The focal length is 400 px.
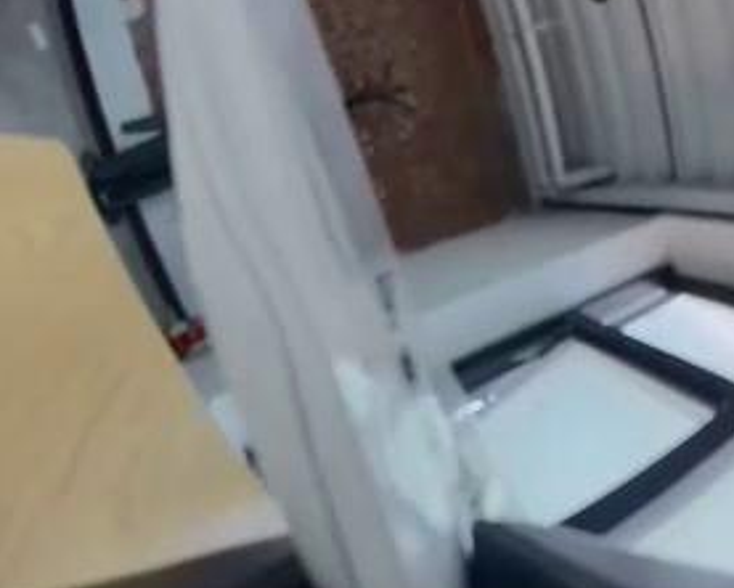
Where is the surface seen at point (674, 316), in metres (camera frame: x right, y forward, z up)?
(1.483, 1.602, -0.086)

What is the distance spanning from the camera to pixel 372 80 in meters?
2.43

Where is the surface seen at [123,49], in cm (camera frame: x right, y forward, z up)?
(-148.1, 207.5, 147.4)

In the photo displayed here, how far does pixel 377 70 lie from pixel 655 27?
1650 mm

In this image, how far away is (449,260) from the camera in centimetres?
221.3

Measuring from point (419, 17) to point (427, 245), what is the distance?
5.097 feet

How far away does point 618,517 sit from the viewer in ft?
2.34

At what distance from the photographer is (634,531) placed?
72.2cm

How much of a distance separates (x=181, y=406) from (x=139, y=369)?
7.7 centimetres

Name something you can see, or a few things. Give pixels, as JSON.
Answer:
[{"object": "bag", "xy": [263, 258]}]

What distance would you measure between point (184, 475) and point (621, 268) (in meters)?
2.03

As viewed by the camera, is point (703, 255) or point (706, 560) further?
point (703, 255)

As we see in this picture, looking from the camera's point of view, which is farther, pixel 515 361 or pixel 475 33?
pixel 475 33

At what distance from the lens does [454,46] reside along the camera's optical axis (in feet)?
8.13

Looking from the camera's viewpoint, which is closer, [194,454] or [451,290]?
[194,454]

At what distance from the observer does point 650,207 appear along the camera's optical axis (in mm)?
1957

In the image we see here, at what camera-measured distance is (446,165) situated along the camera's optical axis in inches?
104.27

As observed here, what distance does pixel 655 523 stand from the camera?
2.423ft
